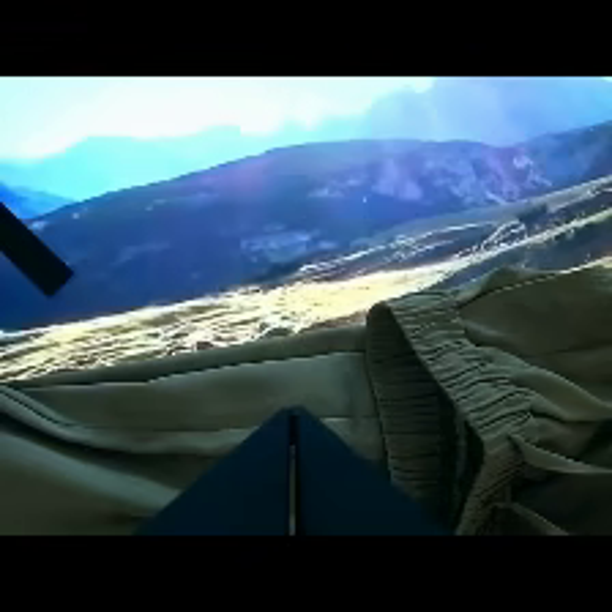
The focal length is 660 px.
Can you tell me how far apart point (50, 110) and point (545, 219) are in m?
0.403

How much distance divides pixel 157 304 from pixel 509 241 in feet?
0.924

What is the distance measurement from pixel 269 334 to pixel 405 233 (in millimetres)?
136

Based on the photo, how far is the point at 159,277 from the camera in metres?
0.505

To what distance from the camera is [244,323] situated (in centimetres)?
49.8

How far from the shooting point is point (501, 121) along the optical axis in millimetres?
544

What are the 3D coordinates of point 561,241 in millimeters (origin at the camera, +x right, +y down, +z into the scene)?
(220, -60, 524)

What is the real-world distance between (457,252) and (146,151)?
260mm

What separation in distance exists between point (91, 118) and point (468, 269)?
321 millimetres

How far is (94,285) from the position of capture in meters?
0.499

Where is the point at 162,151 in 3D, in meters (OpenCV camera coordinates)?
(-0.099, -0.132, 0.522)

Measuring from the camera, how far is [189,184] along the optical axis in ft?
1.709

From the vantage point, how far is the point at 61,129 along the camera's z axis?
0.517m

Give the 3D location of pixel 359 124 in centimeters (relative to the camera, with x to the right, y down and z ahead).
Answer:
(6.0, -15.8, 53.7)

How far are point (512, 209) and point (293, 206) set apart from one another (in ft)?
0.578

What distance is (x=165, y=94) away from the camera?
20.79 inches

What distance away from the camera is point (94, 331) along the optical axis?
19.29 inches

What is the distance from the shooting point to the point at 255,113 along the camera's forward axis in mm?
532
